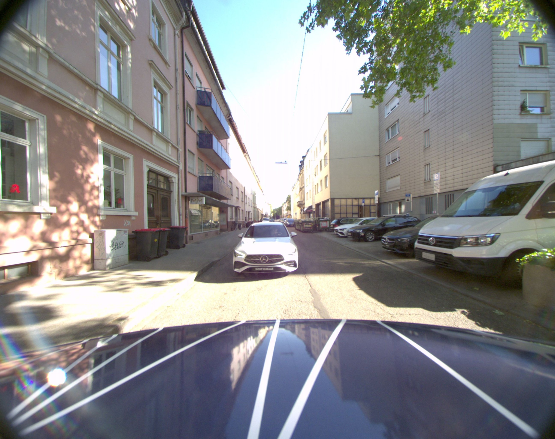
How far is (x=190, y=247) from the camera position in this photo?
1022 cm

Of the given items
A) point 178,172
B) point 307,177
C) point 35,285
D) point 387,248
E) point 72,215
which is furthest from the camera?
point 307,177

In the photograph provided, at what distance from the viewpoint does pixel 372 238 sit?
1149 centimetres

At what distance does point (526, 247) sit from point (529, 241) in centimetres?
14

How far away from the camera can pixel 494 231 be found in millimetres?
3816

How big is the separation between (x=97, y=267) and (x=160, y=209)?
4.16 m

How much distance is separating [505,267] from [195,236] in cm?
1257

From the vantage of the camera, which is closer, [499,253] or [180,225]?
[499,253]

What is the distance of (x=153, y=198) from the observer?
8.38 meters

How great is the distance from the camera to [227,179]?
19985mm

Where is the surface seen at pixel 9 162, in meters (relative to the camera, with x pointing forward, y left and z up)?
(4.30, 5.94, 1.30)

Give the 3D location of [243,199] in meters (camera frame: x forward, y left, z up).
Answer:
(30.83, 5.48, 3.51)

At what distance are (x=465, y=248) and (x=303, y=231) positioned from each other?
16205mm

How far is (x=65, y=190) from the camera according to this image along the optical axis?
4669mm

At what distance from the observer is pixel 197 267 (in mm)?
6336

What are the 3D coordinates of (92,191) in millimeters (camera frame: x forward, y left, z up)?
(5376, 5130, 835)

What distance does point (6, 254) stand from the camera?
361 cm

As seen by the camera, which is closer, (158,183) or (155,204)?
(155,204)

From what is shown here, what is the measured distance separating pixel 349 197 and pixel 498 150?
12.8m

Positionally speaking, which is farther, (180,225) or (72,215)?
(180,225)

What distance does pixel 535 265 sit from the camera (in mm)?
3183

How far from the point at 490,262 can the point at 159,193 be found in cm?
1080

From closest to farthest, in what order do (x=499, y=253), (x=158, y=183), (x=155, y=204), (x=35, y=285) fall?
1. (x=499, y=253)
2. (x=35, y=285)
3. (x=155, y=204)
4. (x=158, y=183)
